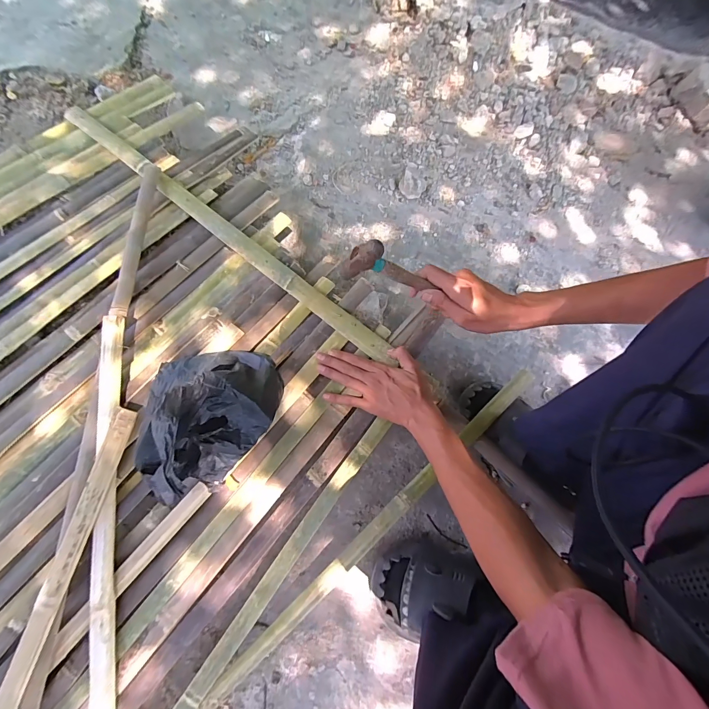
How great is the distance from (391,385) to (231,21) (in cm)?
124.3

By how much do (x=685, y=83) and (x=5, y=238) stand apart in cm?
167.2

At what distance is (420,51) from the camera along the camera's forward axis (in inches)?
36.00

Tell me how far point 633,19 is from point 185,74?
138.0 centimetres

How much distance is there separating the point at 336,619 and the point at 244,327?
0.50 metres

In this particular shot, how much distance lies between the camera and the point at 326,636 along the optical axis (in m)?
0.53

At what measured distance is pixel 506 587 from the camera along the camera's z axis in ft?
1.01

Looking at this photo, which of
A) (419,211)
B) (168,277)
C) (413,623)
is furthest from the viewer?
(419,211)

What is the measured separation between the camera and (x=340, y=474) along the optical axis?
0.53 metres

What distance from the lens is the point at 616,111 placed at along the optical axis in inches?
37.58

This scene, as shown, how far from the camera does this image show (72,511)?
0.48m

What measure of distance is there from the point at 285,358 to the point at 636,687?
512mm

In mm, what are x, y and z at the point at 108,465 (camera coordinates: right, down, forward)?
(-360, 163, 492)

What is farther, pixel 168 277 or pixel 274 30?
pixel 274 30

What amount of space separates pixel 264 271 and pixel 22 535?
0.53m

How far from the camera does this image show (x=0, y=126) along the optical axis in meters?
0.82

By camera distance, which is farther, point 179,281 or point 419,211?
point 419,211

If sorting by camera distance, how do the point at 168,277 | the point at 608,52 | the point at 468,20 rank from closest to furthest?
the point at 168,277 < the point at 468,20 < the point at 608,52

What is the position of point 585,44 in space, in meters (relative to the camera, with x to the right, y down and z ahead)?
(0.680, -0.911, 0.989)

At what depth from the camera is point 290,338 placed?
587mm

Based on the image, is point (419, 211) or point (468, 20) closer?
point (419, 211)

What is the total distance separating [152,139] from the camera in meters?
0.72

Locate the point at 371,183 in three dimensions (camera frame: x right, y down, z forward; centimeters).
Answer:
(4.0, -41.0, 80.6)
